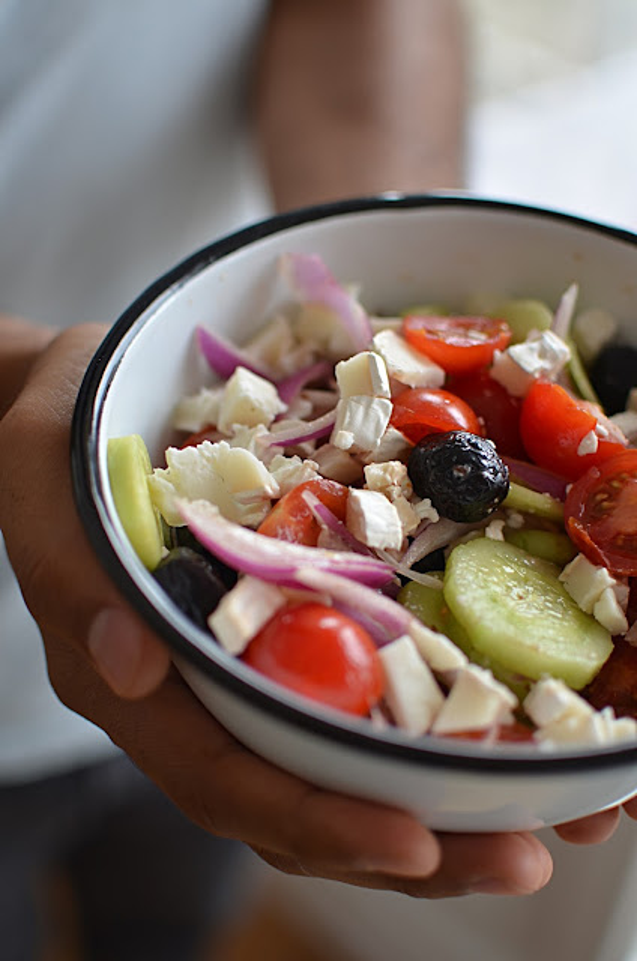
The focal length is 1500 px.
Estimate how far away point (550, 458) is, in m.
0.341
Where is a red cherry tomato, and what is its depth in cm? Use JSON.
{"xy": [320, 656], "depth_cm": 28.8}
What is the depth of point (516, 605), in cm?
31.1
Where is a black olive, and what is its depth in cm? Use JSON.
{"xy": [458, 475], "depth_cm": 31.5}
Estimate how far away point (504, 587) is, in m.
0.314
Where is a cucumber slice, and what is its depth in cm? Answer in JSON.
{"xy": [523, 613], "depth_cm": 31.0}
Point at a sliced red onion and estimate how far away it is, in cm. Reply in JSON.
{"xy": [272, 550], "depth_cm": 30.3}
